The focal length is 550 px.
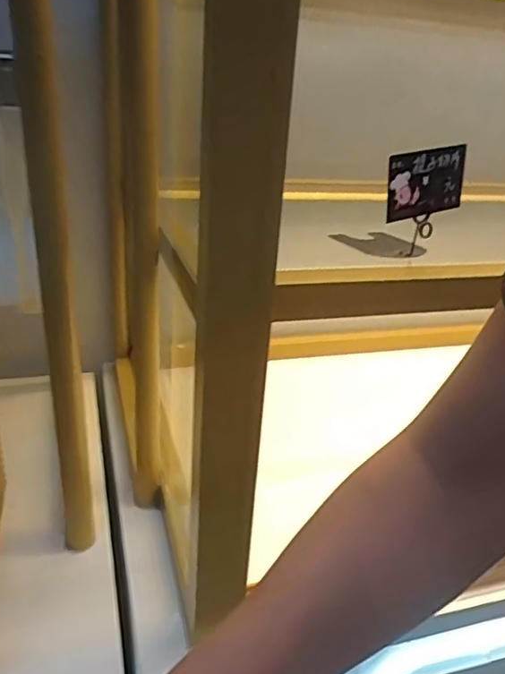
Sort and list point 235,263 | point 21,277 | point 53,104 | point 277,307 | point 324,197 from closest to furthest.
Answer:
point 235,263 < point 277,307 < point 21,277 < point 53,104 < point 324,197

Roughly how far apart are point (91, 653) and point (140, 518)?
151 millimetres

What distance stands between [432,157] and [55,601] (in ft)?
1.656

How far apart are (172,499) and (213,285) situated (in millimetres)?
338

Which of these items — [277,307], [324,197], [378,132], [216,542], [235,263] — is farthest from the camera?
[378,132]

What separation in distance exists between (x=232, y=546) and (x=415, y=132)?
3.298ft

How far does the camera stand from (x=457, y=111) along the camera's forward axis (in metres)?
1.193

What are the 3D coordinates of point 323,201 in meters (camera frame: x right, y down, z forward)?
(0.109, -0.207, 0.846)

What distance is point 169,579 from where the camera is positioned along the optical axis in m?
0.523

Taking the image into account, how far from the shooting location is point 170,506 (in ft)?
1.990

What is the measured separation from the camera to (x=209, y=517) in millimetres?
427

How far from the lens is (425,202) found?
467 mm

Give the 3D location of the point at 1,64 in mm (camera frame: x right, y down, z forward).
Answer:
(-231, -250, 507)

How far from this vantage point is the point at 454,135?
4.020ft

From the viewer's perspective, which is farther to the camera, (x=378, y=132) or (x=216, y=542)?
(x=378, y=132)

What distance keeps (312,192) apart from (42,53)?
0.429 m

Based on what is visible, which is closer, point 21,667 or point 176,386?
point 21,667

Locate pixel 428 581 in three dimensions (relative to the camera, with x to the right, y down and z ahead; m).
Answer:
(0.089, 0.124, 0.280)

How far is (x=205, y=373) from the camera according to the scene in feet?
1.267

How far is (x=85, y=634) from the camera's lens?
46.8cm

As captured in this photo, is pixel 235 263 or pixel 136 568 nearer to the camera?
pixel 235 263

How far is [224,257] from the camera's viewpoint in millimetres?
339
